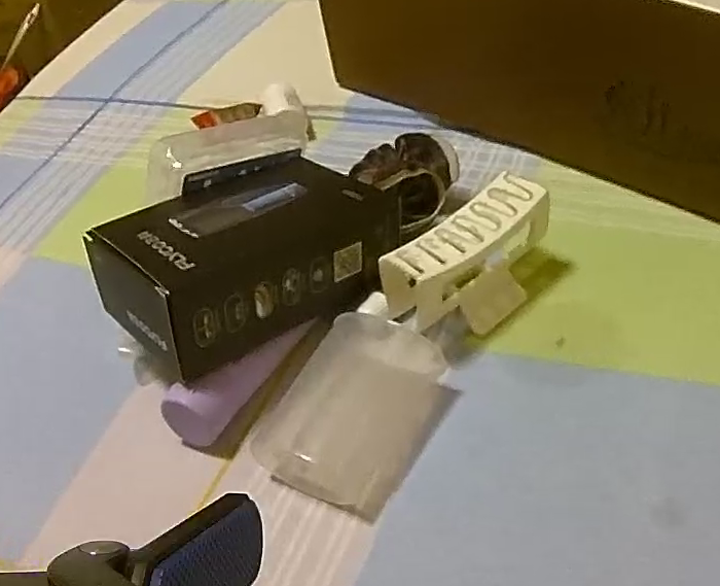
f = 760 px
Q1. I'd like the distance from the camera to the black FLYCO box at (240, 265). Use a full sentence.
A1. Relative to the camera, the black FLYCO box at (240, 265) sits at a depth of 31.1 cm.

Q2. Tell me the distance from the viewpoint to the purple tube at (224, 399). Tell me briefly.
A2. The depth of the purple tube at (224, 399) is 32.1 cm.

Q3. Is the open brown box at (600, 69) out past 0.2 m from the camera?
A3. Yep

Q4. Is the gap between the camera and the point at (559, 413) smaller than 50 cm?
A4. Yep

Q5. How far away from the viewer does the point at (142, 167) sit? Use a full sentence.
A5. From the viewpoint of this photo, the point at (142, 167) is 51.5 cm away.

